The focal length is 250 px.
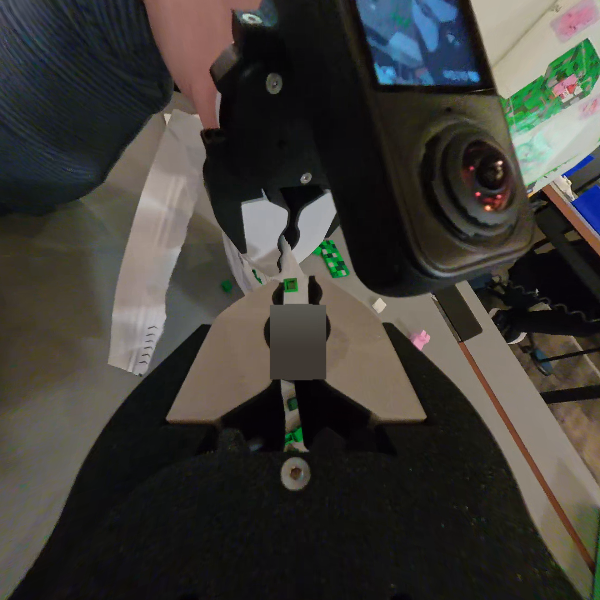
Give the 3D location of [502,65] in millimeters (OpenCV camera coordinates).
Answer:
(245, -284, 305)

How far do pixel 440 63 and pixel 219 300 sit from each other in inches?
10.06

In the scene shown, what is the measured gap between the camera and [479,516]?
1.76 inches

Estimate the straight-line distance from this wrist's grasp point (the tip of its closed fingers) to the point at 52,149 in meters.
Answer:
0.176

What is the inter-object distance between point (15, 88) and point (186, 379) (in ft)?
0.589

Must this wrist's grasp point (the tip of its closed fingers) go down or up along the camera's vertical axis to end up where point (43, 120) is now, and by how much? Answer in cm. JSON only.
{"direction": "up", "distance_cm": 9.1}

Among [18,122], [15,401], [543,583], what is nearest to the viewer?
[543,583]

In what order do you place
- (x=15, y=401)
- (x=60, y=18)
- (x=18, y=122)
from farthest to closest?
1. (x=15, y=401)
2. (x=18, y=122)
3. (x=60, y=18)

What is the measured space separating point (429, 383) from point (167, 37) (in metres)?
0.166

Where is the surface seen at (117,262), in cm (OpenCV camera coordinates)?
(-17.7, -3.7, 24.4)

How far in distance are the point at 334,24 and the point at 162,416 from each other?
0.316 feet

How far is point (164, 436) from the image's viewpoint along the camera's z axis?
0.060 metres

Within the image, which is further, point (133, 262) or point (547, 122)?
point (547, 122)

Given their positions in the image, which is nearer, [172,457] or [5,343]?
[172,457]

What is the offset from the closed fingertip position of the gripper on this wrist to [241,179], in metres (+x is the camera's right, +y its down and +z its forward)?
(-0.025, -0.045, -0.029)

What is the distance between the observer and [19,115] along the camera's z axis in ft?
0.452

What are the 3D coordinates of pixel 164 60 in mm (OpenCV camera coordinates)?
(-62, -109, 114)

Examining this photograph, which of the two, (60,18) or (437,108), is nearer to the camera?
(437,108)

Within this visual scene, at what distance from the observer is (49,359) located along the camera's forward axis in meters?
0.190

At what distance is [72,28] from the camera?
11.1 centimetres

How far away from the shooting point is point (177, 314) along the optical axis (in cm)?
24.9

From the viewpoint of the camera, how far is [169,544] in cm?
4.1

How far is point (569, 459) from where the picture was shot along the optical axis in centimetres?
45.1

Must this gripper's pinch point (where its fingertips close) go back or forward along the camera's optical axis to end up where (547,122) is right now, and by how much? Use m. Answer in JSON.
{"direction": "forward", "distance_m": 0.173}

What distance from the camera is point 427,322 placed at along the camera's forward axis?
0.441 m

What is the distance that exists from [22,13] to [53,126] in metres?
0.049

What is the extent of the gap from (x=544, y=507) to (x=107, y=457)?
0.571 m
